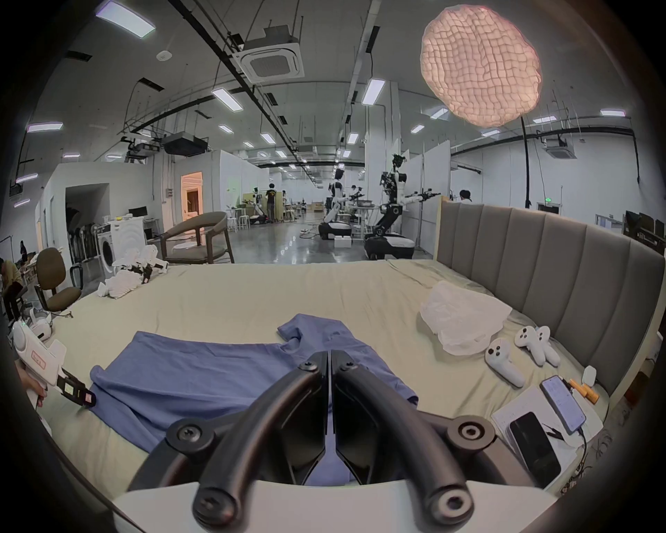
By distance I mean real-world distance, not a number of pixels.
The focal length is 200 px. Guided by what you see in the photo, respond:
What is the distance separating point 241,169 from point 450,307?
8.301 metres

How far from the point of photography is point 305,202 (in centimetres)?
705.1

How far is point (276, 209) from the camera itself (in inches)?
274.71

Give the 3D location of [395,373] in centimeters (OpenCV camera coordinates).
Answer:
(12.2, 21.0, 34.2)

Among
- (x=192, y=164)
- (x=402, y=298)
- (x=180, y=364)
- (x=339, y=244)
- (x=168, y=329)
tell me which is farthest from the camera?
(x=192, y=164)

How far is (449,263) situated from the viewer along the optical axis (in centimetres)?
93.4

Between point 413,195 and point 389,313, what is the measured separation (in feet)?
7.791

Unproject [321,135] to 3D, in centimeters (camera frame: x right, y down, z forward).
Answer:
(-51.1, -536.7, 690.2)

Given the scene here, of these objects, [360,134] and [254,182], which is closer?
[360,134]

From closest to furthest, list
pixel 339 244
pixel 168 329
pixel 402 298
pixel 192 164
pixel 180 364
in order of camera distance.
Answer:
pixel 180 364
pixel 168 329
pixel 402 298
pixel 339 244
pixel 192 164

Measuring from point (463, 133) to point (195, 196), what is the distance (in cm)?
1064.4

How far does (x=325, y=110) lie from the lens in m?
5.642

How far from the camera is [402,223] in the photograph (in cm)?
424.3

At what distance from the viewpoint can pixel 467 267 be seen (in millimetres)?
781

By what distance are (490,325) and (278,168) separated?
821.1 cm

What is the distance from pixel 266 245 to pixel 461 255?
369.5cm

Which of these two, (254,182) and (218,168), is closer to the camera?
(218,168)

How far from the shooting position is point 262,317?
532 mm

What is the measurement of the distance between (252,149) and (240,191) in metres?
1.883

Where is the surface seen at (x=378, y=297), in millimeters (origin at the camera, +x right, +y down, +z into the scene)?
(152, 104, 655)

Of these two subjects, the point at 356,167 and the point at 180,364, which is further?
the point at 356,167

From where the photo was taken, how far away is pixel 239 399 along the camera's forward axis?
26.8 cm

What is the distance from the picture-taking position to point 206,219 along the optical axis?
5.408 feet
